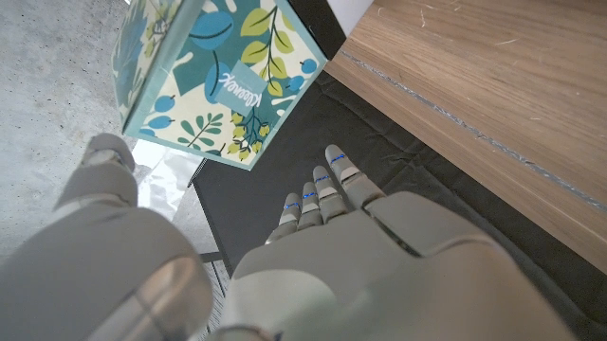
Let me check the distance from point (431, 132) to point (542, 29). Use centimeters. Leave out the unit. 34
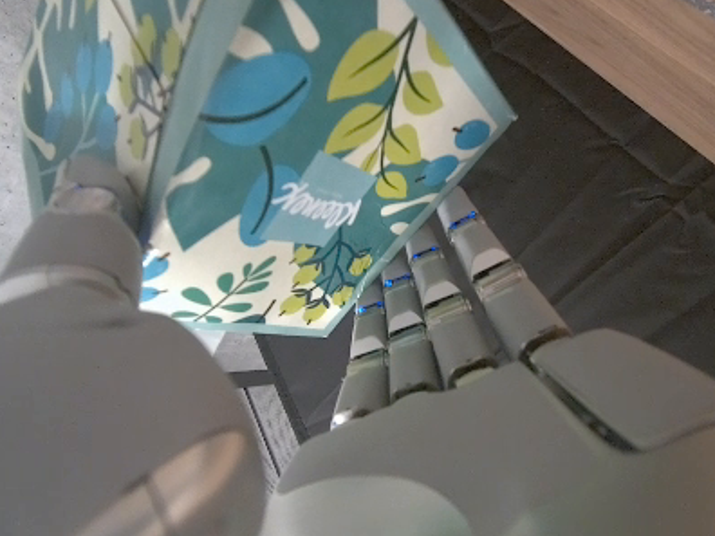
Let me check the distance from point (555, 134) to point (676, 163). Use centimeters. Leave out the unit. 17
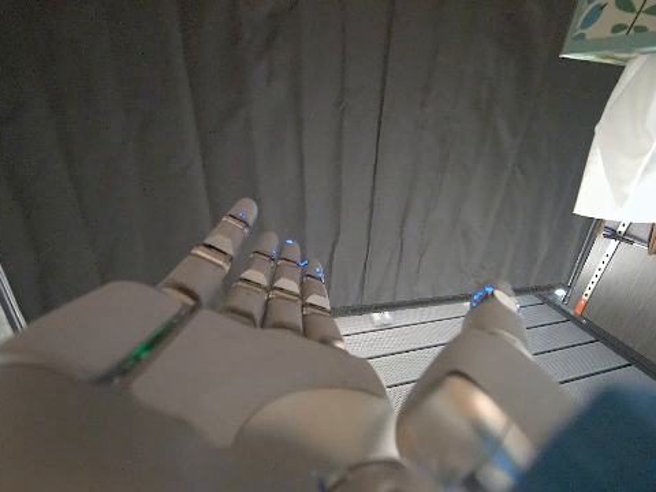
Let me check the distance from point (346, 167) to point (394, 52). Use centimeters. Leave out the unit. 23
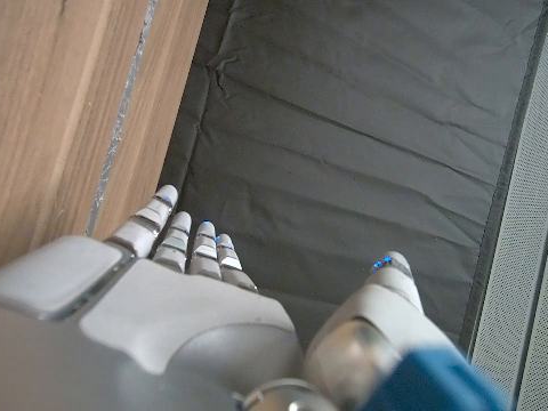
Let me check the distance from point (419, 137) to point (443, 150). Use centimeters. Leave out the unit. 7
